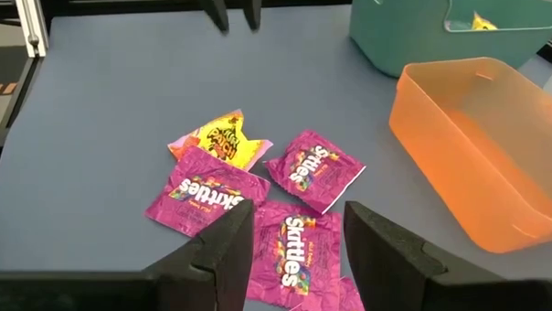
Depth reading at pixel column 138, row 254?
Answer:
Estimated at 21.5 centimeters.
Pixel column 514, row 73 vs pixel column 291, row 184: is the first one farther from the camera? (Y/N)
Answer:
Y
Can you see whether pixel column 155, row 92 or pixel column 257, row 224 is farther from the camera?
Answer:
It's pixel column 155, row 92.
